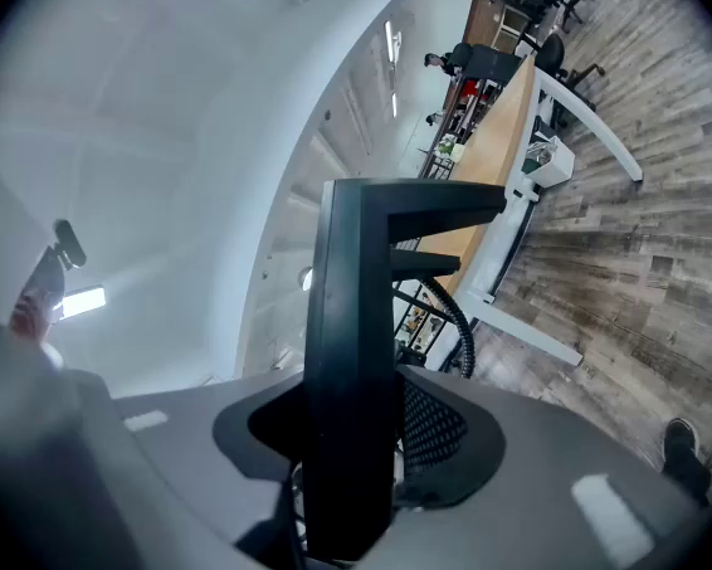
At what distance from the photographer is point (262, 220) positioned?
1770 millimetres

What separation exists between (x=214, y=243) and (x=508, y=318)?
2.612 metres

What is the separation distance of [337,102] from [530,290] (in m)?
5.274

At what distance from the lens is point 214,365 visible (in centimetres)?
241.8

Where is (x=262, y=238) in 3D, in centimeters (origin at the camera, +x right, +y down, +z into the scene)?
(-98.6, -47.9, 184.1)

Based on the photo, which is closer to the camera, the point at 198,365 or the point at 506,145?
the point at 506,145

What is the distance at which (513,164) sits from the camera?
0.402 meters

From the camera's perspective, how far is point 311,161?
4.255 meters

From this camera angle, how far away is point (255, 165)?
1628 mm

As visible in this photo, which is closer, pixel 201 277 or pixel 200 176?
pixel 200 176

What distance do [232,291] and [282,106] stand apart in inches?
84.26

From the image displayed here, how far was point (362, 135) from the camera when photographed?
5175 millimetres

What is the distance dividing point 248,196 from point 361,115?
5.046 meters

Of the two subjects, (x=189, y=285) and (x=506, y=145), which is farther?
(x=189, y=285)

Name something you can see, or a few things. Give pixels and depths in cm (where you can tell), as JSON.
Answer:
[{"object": "telephone", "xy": [351, 370], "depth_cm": 8.5}, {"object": "coiled cord", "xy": [456, 316]}]

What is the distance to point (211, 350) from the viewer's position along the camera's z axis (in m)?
2.360

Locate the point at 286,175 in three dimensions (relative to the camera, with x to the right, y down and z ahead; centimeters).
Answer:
(-70.6, -108.8, 166.6)

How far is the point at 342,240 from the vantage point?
0.097 meters
